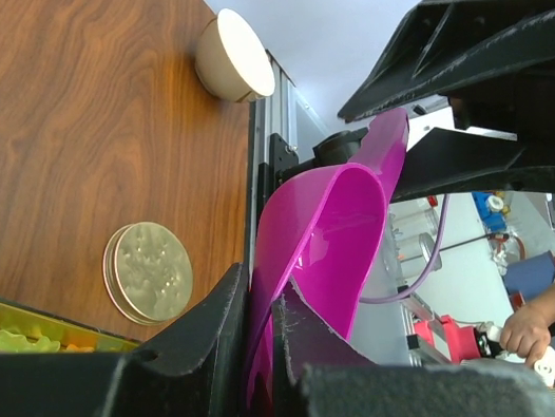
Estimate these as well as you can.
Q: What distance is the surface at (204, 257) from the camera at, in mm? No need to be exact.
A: Estimated at 411 mm.
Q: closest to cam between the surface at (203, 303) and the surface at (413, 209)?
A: The surface at (203, 303) is closest.
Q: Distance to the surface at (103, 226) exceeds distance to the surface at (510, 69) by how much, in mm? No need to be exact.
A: The surface at (103, 226) is 139 mm farther back.
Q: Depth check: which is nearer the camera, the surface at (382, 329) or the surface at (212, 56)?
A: The surface at (212, 56) sits closer.
